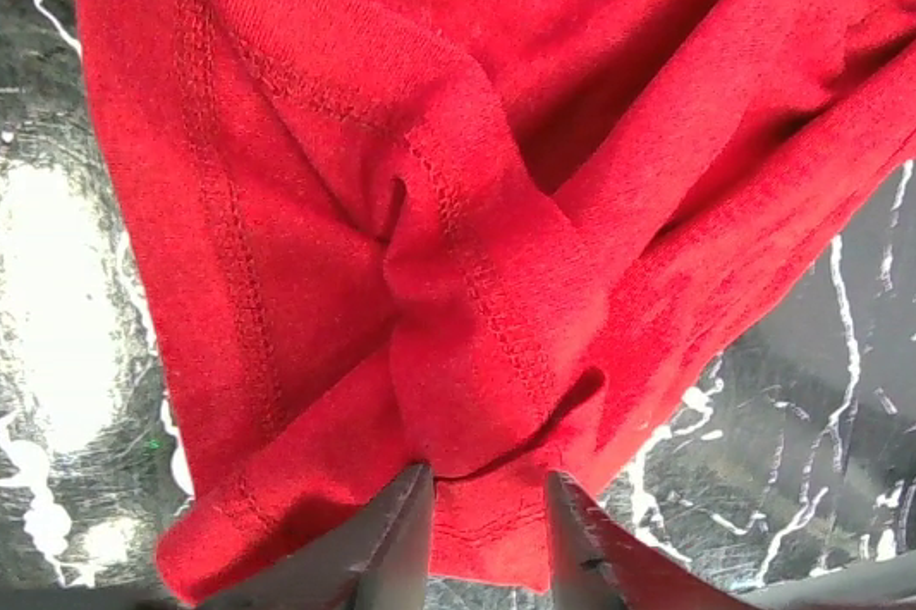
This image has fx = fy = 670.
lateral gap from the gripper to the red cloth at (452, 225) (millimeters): left 7
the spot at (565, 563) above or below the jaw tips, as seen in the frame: below
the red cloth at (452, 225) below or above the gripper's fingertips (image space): above
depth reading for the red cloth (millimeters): 133
